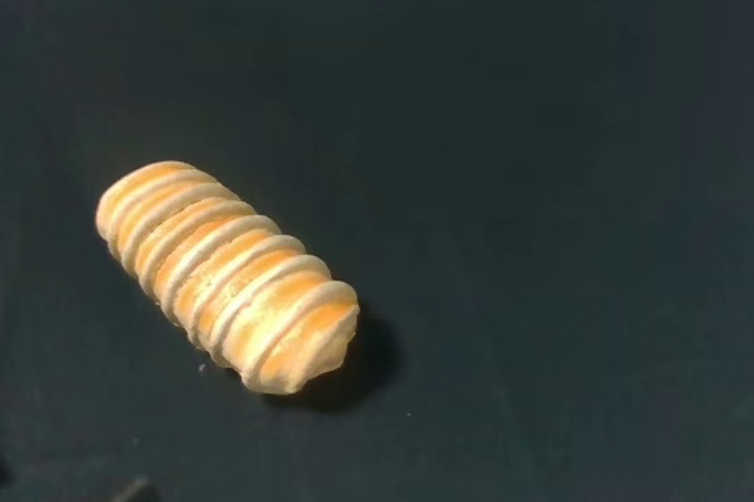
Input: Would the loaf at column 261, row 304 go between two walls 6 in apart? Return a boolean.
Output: True
